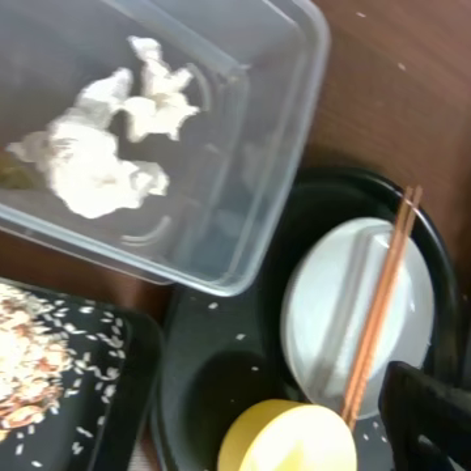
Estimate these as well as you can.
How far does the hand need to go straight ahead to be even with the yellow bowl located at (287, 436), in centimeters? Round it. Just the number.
16
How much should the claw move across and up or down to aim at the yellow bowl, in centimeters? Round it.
right 9, then down 22
